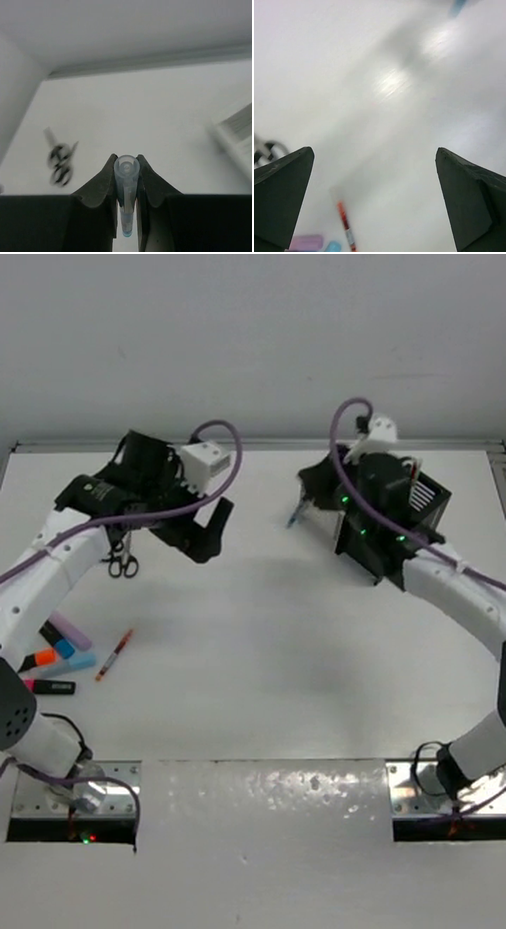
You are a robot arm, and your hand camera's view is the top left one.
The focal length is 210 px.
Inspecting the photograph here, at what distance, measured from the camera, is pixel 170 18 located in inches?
18.35

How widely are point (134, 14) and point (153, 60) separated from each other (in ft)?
0.420

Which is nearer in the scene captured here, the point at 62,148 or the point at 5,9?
the point at 62,148

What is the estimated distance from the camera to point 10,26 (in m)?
0.681

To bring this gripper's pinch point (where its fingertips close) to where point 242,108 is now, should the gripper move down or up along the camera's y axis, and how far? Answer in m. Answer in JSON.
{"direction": "up", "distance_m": 0.045}

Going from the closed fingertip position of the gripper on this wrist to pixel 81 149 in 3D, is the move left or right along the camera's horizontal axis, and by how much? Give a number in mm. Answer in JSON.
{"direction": "left", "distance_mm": 113}

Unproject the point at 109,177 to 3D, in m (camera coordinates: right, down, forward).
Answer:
(-0.008, 0.025, 0.100)

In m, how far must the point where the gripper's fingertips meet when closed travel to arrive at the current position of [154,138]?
0.296

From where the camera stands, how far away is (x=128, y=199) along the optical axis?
11.3 centimetres

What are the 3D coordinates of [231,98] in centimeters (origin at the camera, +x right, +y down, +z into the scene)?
(20.3, -5.2, 39.3)

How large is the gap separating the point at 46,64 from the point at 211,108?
26.72 inches

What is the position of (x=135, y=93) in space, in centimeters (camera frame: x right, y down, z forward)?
(2.5, -8.1, 52.2)

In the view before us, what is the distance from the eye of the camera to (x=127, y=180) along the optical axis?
0.102 m

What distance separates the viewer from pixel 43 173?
1.820 feet

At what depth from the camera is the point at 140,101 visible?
50.3 centimetres

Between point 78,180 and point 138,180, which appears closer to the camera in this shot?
point 138,180

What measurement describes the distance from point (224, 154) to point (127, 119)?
0.228 m

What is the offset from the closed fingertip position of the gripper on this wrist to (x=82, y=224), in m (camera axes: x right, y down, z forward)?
(-0.011, -0.002, -0.102)

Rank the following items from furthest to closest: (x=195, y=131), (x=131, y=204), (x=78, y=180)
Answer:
(x=78, y=180), (x=195, y=131), (x=131, y=204)

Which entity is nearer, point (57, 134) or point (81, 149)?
point (81, 149)

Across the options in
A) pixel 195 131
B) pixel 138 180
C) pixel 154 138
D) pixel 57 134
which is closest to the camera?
pixel 138 180

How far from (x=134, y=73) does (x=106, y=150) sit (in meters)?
0.221

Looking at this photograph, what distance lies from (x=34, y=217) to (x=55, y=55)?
80.3 cm

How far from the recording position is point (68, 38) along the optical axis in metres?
0.640

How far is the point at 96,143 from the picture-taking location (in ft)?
1.685

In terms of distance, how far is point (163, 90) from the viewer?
1.584 ft

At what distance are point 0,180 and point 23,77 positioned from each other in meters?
0.398
